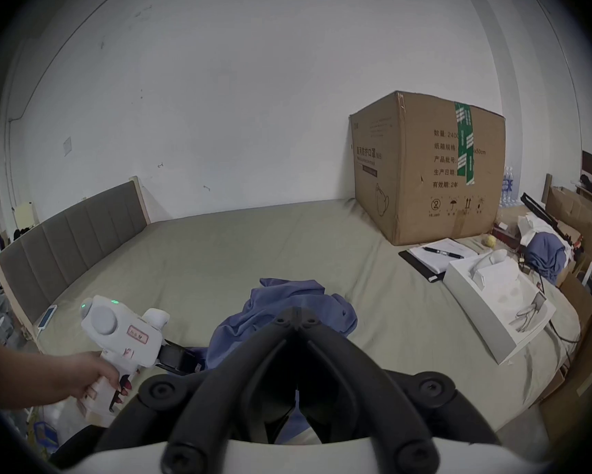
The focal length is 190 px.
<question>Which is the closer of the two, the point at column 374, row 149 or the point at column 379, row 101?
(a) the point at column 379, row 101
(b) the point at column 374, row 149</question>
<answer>a</answer>
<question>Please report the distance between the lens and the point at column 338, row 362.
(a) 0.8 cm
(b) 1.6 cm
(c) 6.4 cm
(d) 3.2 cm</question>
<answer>c</answer>
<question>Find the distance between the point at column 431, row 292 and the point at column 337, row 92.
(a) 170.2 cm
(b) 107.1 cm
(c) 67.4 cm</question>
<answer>b</answer>
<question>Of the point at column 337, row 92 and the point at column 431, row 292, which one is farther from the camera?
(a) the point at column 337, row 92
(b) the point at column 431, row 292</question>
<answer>a</answer>
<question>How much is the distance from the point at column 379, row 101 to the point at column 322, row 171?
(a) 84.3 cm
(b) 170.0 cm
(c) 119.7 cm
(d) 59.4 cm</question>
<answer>d</answer>
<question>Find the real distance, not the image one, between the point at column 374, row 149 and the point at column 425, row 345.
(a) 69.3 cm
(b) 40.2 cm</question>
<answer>a</answer>
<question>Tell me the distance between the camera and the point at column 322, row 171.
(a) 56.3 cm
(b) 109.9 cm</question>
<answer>b</answer>
